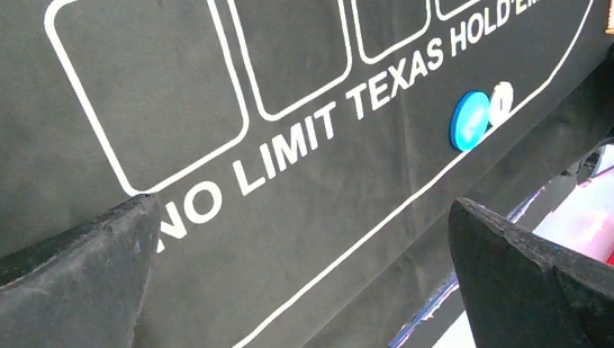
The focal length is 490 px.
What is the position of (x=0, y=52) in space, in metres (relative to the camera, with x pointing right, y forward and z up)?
(-0.110, 0.171, 0.043)

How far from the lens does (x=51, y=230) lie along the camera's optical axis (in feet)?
0.670

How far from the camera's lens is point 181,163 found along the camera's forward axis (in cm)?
23.6

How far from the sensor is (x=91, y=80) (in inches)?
7.66

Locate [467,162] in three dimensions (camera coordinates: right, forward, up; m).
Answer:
(0.141, 0.425, 0.010)

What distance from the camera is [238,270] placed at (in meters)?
0.284

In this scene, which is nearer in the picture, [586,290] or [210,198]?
[586,290]

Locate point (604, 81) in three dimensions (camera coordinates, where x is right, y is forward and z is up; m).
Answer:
(0.364, 0.582, 0.113)

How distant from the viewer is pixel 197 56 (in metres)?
0.222

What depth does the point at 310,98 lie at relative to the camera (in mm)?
277

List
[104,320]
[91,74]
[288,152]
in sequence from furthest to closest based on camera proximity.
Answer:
[288,152] → [91,74] → [104,320]

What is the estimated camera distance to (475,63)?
15.06 inches

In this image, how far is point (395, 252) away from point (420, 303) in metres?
0.085

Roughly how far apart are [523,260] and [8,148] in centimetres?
18.0

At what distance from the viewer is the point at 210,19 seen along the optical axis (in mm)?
220

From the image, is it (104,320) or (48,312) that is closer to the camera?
(48,312)

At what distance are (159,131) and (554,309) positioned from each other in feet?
0.592

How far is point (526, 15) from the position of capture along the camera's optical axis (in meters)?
0.414

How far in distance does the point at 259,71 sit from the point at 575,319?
196 mm

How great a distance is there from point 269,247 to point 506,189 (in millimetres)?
306

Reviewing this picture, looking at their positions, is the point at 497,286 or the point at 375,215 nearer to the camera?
the point at 497,286

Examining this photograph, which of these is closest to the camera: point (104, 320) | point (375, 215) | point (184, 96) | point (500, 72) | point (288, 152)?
point (104, 320)

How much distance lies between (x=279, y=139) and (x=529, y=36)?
286 mm
